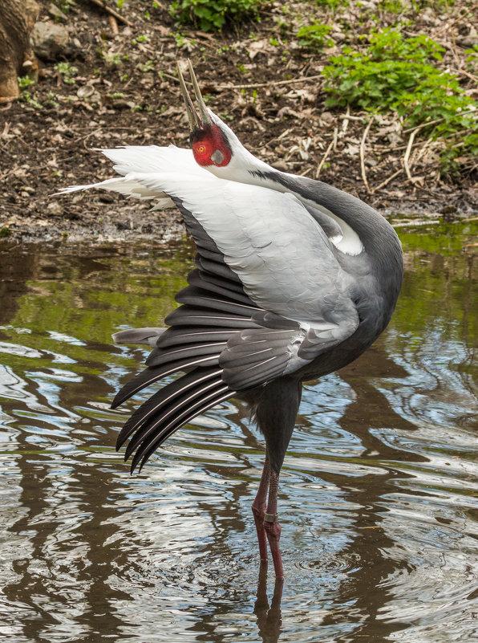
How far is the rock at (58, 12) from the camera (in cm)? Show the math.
Edges: (48, 5), (66, 21)
Real size ≈ 32.5 cm
Apparent size = √((66 − 48)² + (21 − 5)²) = 24 px
Focal length ≈ 870 px
Distance from the camera = focal length × real size ÷ apparent size = 870 × 32.5 ÷ 24 = 1178.1 cm
